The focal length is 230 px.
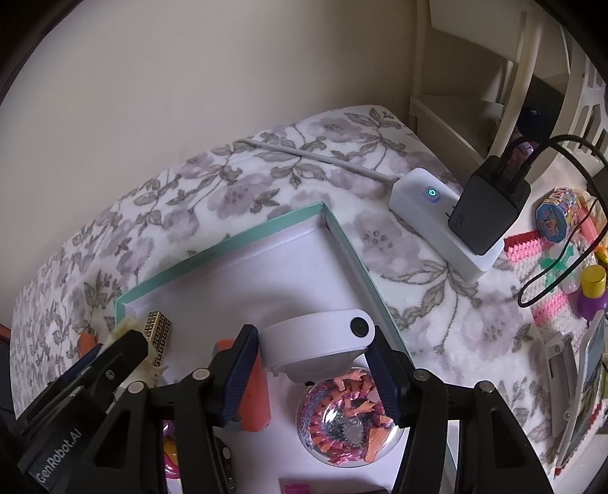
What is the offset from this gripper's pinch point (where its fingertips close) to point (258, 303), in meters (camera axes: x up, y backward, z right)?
(0.008, -0.057, -0.042)

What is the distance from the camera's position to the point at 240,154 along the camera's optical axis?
0.920 ft

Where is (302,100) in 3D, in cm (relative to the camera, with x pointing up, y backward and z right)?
(25.9, -29.5, -0.9)

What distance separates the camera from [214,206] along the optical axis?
243 millimetres

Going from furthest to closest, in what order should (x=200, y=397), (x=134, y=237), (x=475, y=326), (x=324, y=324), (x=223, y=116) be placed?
(x=223, y=116)
(x=134, y=237)
(x=475, y=326)
(x=324, y=324)
(x=200, y=397)

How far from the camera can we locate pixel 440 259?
18.5 centimetres

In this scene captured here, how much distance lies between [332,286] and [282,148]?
190mm

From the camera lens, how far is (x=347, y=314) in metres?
0.100

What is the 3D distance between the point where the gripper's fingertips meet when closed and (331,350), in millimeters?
38

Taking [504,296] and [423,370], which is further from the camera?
[504,296]

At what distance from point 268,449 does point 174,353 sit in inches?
4.55

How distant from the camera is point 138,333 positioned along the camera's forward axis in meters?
0.107

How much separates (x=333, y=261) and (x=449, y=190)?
13.0 cm

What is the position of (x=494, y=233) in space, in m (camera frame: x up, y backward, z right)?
(0.024, -0.122, 0.128)

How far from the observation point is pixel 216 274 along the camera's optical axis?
20.2cm

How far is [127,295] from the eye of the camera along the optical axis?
0.178 m

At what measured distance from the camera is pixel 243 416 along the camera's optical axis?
128 millimetres

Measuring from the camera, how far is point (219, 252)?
0.191 m

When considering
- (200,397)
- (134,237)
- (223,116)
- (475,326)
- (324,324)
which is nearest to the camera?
(200,397)

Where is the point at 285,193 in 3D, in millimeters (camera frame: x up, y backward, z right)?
(77, -235, -23)

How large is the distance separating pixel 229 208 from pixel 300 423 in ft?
0.702

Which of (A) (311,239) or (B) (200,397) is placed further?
(A) (311,239)

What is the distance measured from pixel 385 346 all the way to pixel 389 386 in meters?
0.021

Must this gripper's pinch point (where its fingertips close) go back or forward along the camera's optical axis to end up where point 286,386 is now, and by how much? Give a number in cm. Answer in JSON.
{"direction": "forward", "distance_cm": 2.6}

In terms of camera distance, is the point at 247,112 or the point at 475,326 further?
the point at 247,112

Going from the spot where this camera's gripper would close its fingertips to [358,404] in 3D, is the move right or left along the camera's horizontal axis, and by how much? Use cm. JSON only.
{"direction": "right", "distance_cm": 3.0}

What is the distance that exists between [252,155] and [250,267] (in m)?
0.164
